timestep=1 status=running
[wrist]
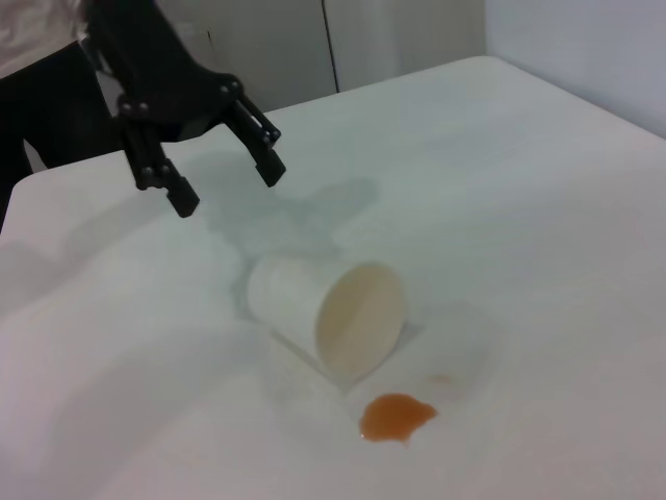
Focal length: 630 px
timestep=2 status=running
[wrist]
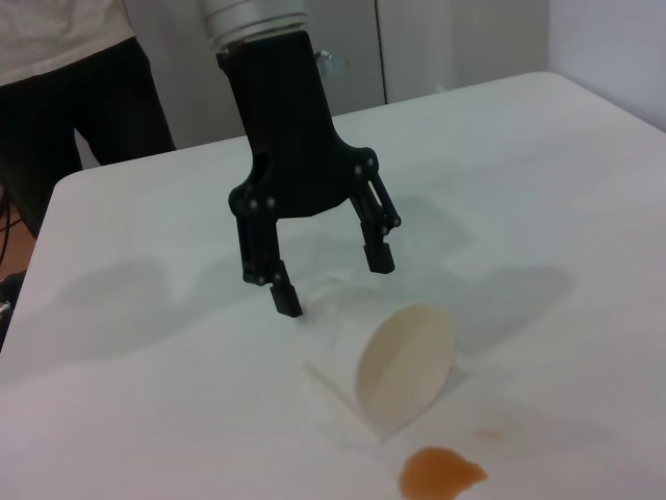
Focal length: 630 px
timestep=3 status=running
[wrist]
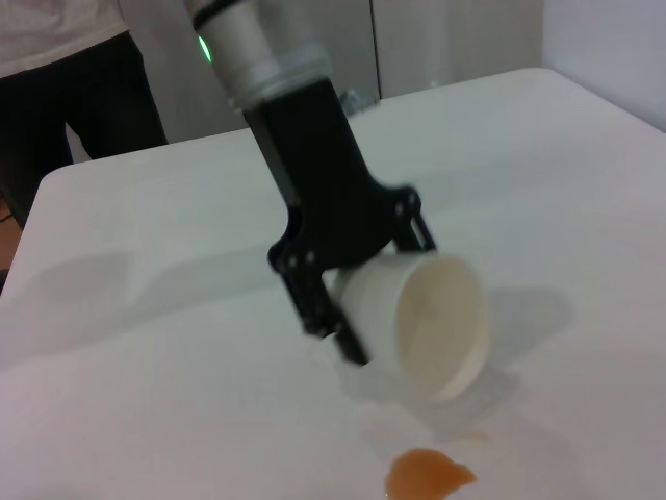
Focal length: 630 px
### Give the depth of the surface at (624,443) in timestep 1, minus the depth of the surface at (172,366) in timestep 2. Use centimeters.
-10.1cm

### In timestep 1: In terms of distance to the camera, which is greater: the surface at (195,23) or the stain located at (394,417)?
The surface at (195,23)

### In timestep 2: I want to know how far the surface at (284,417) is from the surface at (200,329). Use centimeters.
About 11.5cm

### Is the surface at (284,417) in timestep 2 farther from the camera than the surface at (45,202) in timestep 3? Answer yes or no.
No

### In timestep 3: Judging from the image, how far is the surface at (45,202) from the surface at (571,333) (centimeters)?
About 52.3cm

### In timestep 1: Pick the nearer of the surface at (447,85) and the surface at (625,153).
The surface at (625,153)

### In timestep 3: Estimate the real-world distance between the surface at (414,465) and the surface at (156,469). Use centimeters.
About 14.4cm

